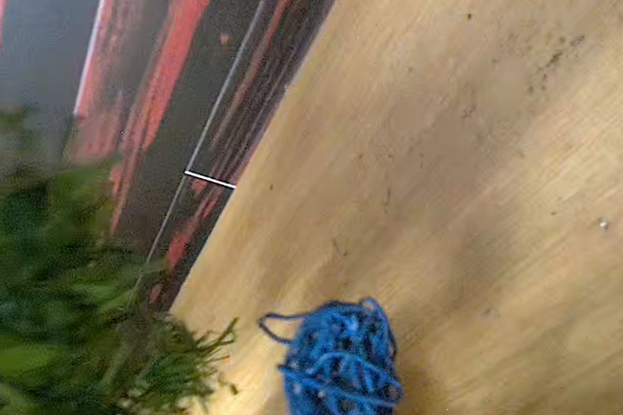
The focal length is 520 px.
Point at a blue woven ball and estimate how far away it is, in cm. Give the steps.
Pixel: (342, 385)
Edges: (285, 390), (394, 370)
Size in the image = sqrt((394 - 285)**2 + (390 - 370)**2) = 111 px
Real size ~ 3.5 cm
Depth = focal length * real size / size in the image = 520 * 3.5 / 111 = 16.4 cm
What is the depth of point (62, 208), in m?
0.095
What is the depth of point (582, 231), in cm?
15.6
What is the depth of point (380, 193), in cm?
26.1
